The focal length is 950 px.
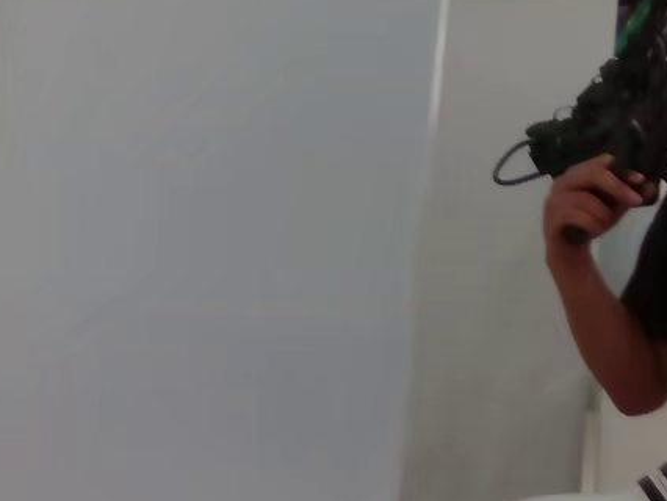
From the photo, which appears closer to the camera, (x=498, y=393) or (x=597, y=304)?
(x=597, y=304)

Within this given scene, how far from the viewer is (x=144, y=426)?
0.72 meters

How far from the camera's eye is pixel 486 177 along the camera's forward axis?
4.914ft

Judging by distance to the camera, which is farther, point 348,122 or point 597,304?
point 597,304

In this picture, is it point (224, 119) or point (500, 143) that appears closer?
point (224, 119)

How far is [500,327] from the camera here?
4.786ft

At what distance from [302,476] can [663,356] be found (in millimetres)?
516

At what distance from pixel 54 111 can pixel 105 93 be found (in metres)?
0.04

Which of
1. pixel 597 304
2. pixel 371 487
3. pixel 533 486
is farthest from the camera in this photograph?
pixel 533 486

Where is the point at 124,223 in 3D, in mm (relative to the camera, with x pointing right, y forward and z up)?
(-164, 744, 21)

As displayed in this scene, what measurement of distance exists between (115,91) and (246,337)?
0.738 ft

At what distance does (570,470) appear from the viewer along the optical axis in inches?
55.82

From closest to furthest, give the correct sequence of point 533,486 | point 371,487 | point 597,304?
point 371,487 → point 597,304 → point 533,486

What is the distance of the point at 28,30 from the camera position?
2.540 ft

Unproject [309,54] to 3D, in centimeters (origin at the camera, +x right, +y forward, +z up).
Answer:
(-1.9, 76.0, 15.7)

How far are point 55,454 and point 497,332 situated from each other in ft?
2.86

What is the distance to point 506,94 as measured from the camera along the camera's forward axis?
4.985 ft

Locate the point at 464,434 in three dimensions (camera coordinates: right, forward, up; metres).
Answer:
(0.196, 1.436, -0.276)

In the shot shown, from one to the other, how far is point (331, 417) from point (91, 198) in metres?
0.25

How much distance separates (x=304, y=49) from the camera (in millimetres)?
760

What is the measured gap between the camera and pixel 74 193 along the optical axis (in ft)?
2.46

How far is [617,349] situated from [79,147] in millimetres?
612

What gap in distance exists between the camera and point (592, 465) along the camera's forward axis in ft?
4.60
